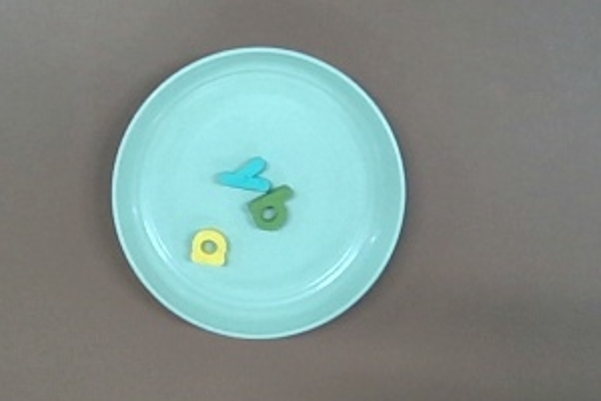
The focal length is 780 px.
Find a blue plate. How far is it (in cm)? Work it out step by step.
Position in the image: (275, 107)
Endpoints: (113, 193), (403, 193)
Size in pixels = 403 - 113 = 290 px
True size ~ 19.6 cm
Distance from the camera = focal length * true size / size in pixels = 780 * 19.6 / 290 = 52.7 cm
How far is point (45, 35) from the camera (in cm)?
53.3
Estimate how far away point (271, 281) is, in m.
0.551
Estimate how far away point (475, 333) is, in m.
0.561
